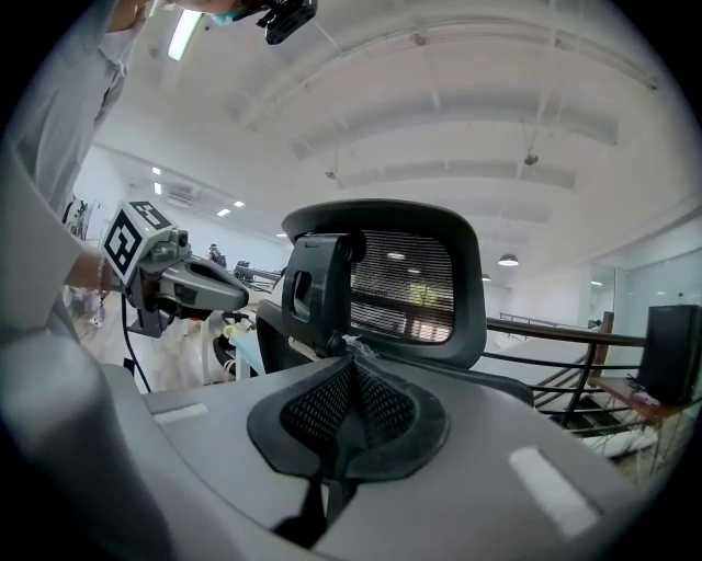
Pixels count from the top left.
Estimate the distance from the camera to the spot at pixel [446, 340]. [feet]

0.6 feet

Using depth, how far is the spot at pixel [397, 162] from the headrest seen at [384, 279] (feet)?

11.4 feet

